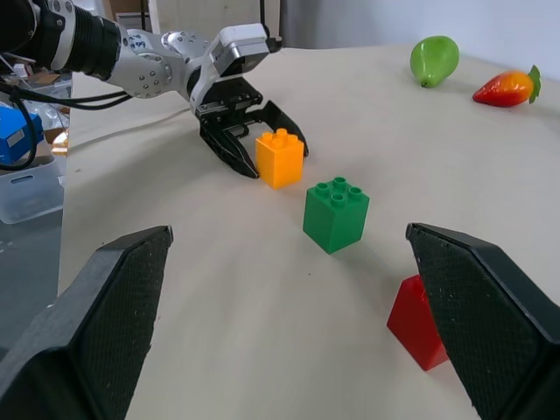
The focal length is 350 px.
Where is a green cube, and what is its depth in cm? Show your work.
Pixel: (337, 205)
Opposite edges: (305, 209), (364, 221)
Size in the image = √((364 - 305)² + (221 - 209)²) = 60 px
Actual size ≈ 4.3 cm
Distance = focal length × actual size / size in the image = 350 × 4.3 / 60 = 25.1 cm
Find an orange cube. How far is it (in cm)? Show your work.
Pixel: (281, 149)
Opposite edges: (280, 129), (280, 187)
Size in the image = 187 - 129 = 58 px
Actual size ≈ 5.2 cm
Distance = focal length × actual size / size in the image = 350 × 5.2 / 58 = 31.4 cm
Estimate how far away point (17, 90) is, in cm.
30.3
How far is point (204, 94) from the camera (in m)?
0.330
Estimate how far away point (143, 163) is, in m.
0.352
